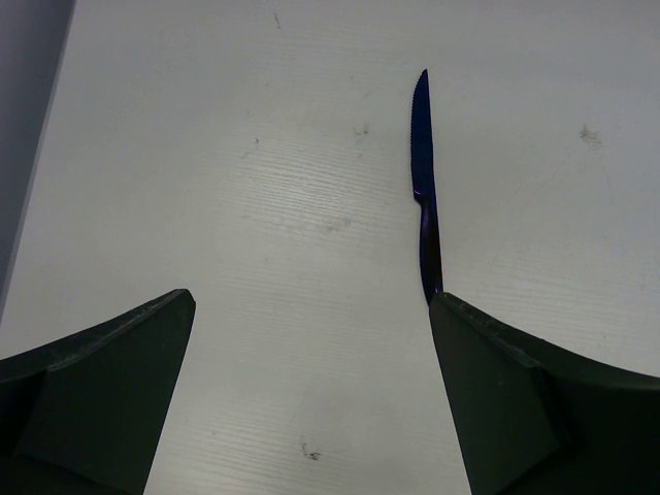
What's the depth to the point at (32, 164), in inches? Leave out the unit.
14.6
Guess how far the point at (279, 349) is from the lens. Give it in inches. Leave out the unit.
13.1
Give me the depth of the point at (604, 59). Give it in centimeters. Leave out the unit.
34.9
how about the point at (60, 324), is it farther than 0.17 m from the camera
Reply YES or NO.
YES
